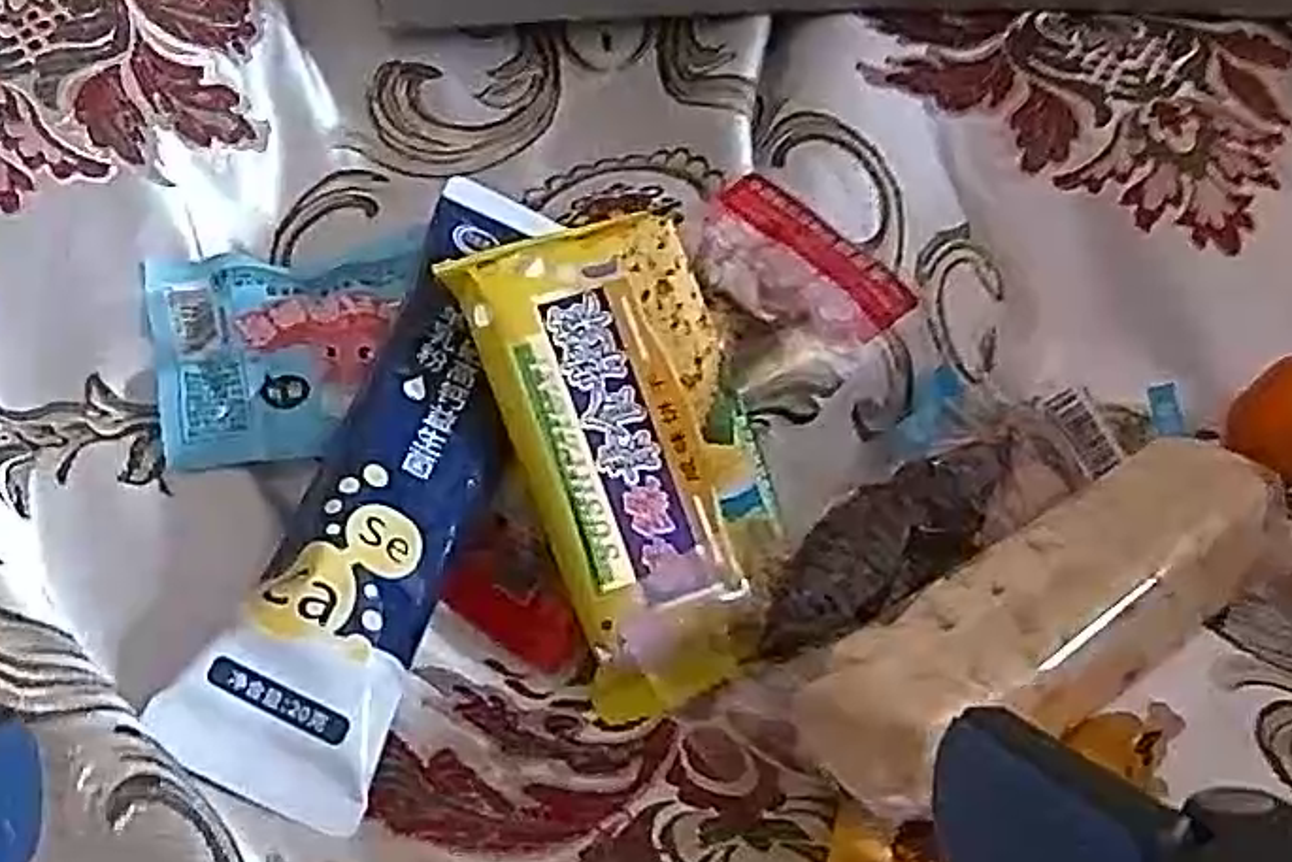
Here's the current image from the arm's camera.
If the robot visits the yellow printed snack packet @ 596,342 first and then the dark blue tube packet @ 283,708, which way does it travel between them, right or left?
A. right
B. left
B
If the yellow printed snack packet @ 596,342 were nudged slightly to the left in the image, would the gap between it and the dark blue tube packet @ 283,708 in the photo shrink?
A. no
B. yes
B
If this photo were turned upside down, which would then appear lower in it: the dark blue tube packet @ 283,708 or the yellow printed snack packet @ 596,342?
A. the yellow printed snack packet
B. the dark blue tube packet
A
